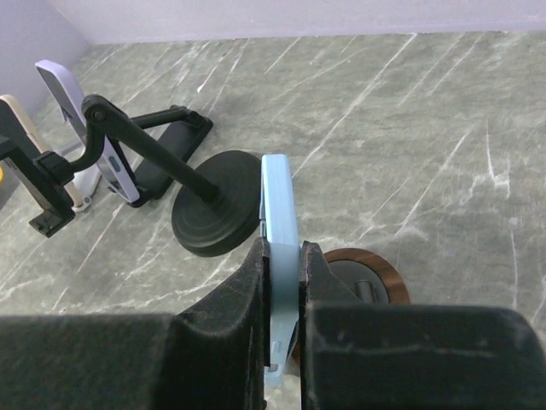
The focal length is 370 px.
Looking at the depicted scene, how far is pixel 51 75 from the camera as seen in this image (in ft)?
1.14

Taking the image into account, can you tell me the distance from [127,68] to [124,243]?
1.267 feet

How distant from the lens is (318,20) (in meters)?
0.42

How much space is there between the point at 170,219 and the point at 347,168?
204 millimetres

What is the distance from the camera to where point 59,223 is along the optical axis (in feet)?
0.95

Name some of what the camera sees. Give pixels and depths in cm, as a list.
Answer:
- black disc-based stand (211, 220): 35.1 cm
- round wooden stand (369, 272): 24.8 cm
- phone (278, 201): 14.9 cm

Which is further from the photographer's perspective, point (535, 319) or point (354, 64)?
point (354, 64)

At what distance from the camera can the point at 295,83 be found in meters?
0.41

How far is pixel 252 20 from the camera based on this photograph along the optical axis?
48.2 cm

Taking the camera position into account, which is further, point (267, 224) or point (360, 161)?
point (360, 161)

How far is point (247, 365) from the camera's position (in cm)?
5.2

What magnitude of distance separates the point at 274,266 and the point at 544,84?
0.873ft

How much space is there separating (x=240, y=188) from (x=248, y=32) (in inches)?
10.46

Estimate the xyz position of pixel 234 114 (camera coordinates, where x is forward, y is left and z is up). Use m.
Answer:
(0.441, 0.044, 0.106)

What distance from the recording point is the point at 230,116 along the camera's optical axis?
1.456 feet

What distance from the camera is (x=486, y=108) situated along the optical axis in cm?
27.0

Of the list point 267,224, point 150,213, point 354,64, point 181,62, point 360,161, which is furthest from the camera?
point 181,62

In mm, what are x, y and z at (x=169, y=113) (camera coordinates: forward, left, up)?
(436, 117, 105)
